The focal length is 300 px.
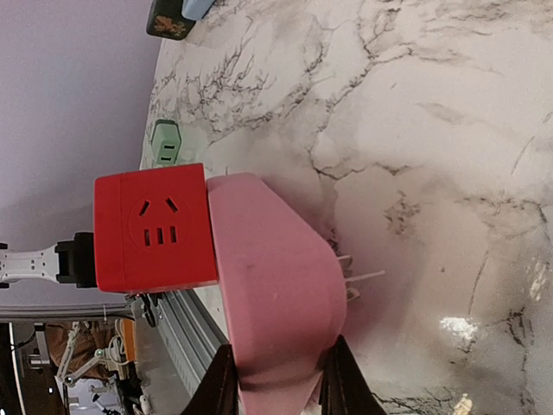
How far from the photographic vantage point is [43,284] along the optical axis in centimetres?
57.3

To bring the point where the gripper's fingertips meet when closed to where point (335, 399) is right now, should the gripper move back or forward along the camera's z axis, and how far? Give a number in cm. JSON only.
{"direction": "back", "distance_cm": 2.5}

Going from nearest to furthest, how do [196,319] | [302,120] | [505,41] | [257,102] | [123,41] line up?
1. [505,41]
2. [302,120]
3. [257,102]
4. [196,319]
5. [123,41]

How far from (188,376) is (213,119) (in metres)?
0.293

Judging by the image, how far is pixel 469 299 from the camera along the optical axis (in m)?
0.081

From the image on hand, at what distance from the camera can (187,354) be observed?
0.315 meters

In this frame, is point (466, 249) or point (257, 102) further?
point (257, 102)

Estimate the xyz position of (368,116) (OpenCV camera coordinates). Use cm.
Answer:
(4.3, -3.8, 12.0)

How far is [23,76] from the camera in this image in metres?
0.438

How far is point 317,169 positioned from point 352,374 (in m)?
0.100

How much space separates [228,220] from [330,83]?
88mm

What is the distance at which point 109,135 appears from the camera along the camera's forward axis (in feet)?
1.893

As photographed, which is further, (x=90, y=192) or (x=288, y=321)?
(x=90, y=192)

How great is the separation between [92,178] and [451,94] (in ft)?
2.204

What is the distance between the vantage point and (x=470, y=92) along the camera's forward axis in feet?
0.267

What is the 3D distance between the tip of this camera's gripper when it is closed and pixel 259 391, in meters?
0.013

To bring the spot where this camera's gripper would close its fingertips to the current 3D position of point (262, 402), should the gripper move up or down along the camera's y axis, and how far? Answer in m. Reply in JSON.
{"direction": "down", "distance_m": 0.019}

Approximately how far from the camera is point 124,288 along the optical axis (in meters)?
0.122

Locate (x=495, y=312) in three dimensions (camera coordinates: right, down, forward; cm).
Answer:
(7.3, 3.5, 7.3)

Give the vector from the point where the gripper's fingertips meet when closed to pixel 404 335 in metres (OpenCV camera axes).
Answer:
(0.052, -0.001, 0.008)

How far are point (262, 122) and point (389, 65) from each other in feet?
0.321

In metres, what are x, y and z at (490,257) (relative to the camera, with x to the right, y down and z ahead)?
(0.071, 0.017, 0.077)

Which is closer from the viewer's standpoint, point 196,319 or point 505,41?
point 505,41

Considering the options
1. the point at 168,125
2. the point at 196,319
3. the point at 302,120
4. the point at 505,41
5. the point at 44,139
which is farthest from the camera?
the point at 44,139

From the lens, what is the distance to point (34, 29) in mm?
419

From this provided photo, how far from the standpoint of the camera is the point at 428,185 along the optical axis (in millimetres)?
97

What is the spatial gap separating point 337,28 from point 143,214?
0.441ft
